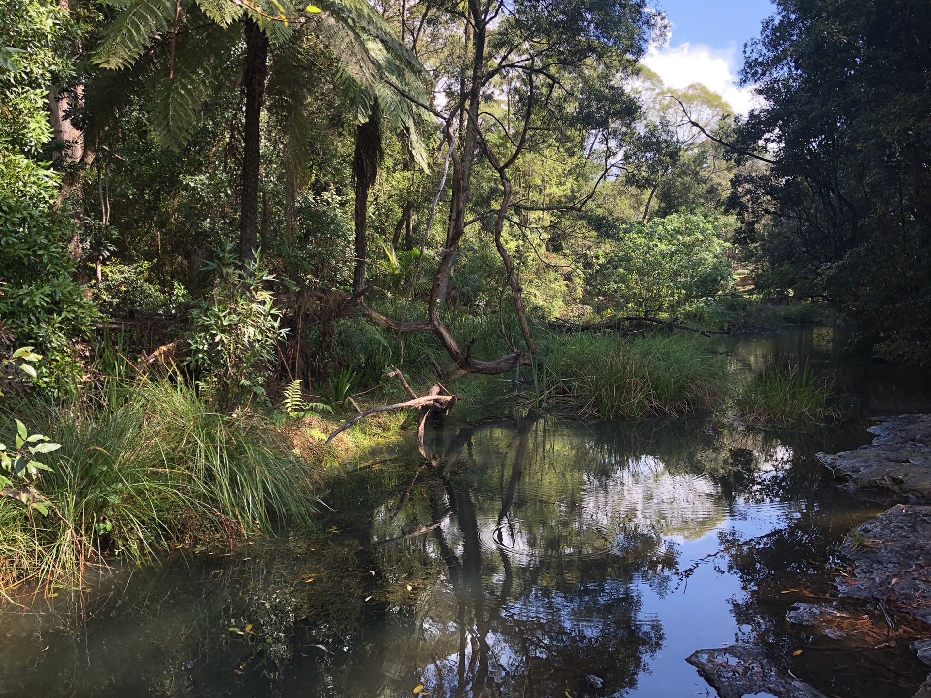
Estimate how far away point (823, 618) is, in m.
3.549
